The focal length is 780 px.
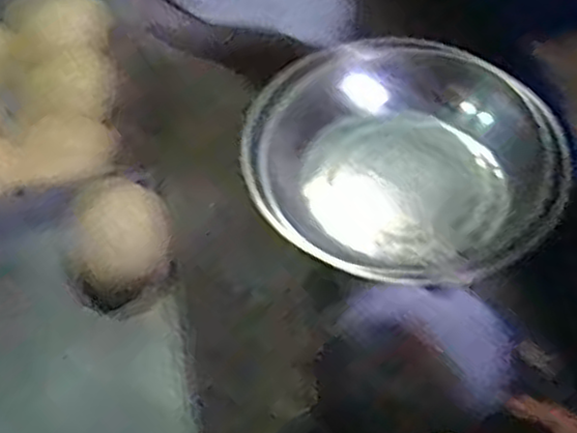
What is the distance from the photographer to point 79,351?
870 mm

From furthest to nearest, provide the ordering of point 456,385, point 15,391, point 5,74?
point 5,74
point 15,391
point 456,385

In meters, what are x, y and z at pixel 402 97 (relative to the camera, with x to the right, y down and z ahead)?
(0.100, -0.105, 0.688)

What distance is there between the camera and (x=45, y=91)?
103.7 centimetres

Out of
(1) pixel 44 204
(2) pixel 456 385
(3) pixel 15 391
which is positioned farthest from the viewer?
(1) pixel 44 204

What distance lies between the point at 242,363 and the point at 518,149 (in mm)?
352

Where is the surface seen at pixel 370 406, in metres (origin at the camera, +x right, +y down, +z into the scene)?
(0.076, 0.178, 0.766)

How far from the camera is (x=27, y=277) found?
0.917 meters

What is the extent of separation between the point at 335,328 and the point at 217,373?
0.135 m

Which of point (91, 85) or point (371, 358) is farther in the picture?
point (91, 85)

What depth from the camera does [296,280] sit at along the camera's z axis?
2.632 feet

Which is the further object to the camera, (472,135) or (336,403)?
(336,403)

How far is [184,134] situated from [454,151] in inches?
19.69

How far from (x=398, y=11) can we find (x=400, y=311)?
21.90 inches

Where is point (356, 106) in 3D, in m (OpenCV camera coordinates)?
(0.060, -0.098, 0.688)

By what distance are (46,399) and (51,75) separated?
44.8cm

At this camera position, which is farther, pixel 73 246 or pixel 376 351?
pixel 73 246

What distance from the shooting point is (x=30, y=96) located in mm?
1042

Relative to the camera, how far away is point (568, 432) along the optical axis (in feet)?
1.751

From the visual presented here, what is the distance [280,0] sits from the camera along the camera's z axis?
1.138 m

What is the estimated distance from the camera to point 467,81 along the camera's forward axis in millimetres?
665

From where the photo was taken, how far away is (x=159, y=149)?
109.4 centimetres

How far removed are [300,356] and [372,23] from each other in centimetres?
57.7
